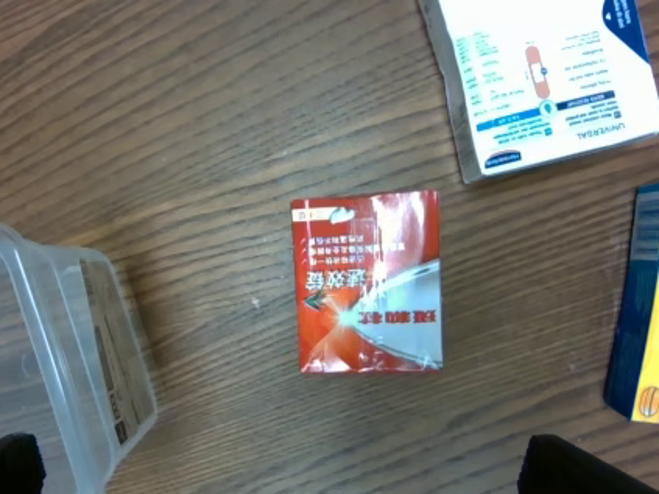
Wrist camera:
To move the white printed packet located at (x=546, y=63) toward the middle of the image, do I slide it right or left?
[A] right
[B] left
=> B
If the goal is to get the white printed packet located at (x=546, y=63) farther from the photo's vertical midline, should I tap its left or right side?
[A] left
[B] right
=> A
